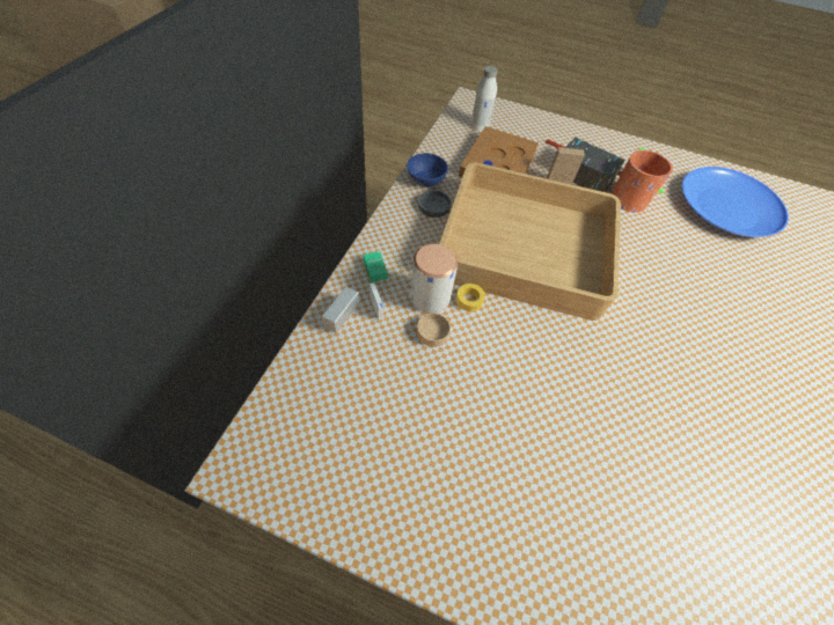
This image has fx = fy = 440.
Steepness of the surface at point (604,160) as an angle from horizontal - 0 degrees
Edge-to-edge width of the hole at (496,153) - 43 mm
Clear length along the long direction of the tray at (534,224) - 310 mm
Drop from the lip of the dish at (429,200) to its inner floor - 11 mm
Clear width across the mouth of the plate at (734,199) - 223 mm
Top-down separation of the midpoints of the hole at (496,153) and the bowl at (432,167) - 177 mm
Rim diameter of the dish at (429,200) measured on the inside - 66 mm
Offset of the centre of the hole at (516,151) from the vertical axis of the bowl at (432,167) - 226 mm
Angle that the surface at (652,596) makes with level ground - 0 degrees
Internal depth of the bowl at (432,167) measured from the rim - 34 mm
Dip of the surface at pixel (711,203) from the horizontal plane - 0 degrees
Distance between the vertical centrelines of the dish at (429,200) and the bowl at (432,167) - 89 mm
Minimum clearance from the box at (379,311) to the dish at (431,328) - 64 mm
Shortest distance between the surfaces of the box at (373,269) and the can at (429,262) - 52 mm
